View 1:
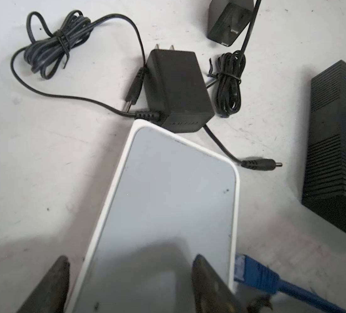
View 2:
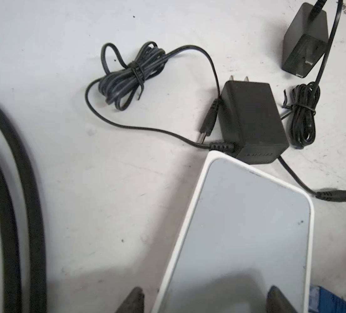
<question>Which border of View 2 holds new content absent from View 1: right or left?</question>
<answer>left</answer>
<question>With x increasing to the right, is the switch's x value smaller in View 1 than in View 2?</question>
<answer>yes</answer>
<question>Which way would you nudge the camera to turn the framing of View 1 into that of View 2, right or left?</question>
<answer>left</answer>
